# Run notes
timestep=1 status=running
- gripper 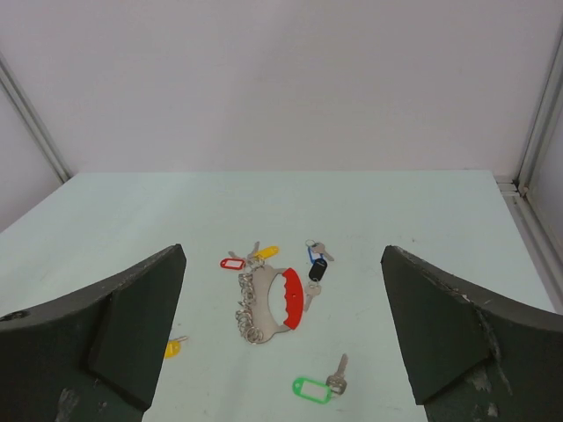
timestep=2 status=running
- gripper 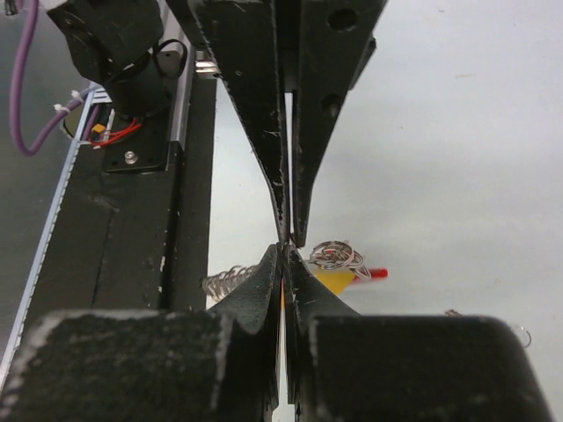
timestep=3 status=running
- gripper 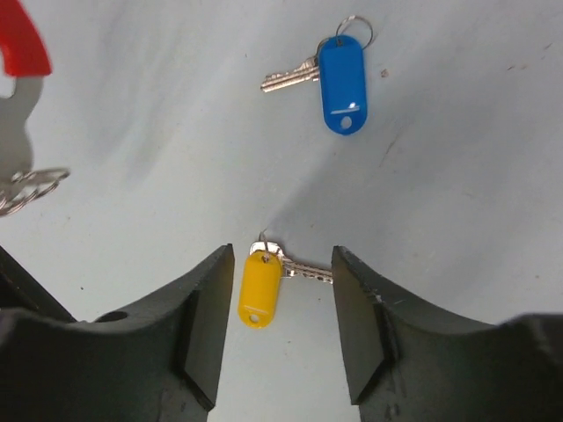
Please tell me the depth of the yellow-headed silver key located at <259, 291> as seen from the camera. It's 19.6 cm away.
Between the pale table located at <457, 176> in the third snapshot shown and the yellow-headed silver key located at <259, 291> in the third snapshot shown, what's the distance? It's about 12.2 cm.
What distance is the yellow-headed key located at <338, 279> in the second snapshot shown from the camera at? The depth is 19.4 cm.
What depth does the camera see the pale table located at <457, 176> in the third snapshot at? Around 17.1 cm.
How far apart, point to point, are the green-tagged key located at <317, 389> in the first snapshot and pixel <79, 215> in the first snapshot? Looks like 68.8 cm.
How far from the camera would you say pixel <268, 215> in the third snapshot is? Pixel <268, 215> in the third snapshot sits about 19.7 cm away.
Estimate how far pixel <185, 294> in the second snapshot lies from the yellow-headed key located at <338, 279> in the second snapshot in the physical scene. About 17.8 cm, straight-line.
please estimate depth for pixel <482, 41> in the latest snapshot Estimated at 16.0 cm.
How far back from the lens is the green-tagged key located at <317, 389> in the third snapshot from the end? Roughly 41.5 cm.
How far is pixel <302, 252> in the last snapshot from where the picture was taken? Roughly 19.5 cm.
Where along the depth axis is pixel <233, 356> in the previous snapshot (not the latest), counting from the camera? About 3.9 cm.
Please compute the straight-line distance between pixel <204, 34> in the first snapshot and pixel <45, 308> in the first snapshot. ~70.8 cm
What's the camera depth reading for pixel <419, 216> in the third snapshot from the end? 63.6 cm, roughly.
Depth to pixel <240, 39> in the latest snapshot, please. Roughly 18.7 cm.
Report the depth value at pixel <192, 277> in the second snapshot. About 32.4 cm from the camera.
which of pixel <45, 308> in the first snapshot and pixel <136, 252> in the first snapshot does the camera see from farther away That would be pixel <136, 252> in the first snapshot.
